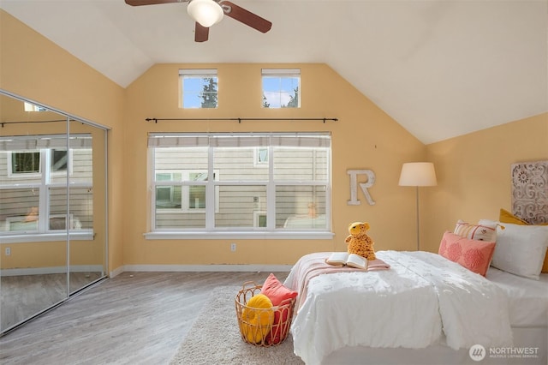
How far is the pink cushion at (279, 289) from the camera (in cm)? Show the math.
Edge pixels: (268, 276), (296, 298)
Actual span ≈ 28.1 cm
Apparent span = √((296 - 268)² + (298 - 276)²) = 36 px
Focal length ≈ 260 px
Distance = focal length · actual span / apparent span = 260 · 28.1 / 36 = 202.9 cm
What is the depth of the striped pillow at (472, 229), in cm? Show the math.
Edge pixels: (454, 228), (496, 235)
Actual span ≈ 34.5 cm
Apparent span = √((496 - 454)² + (235 - 228)²) = 43 px
Distance = focal length · actual span / apparent span = 260 · 34.5 / 43 = 208.6 cm
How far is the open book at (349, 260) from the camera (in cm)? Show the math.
Edge pixels: (326, 259), (367, 265)
Actual span ≈ 33.8 cm
Apparent span = √((367 - 326)² + (265 - 259)²) = 41 px
Distance = focal length · actual span / apparent span = 260 · 33.8 / 41 = 214.3 cm
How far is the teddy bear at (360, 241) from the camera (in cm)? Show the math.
Edge pixels: (366, 222), (366, 259)
Actual span ≈ 32.8 cm
Apparent span = 259 - 222 = 37 px
Distance = focal length · actual span / apparent span = 260 · 32.8 / 37 = 230.5 cm
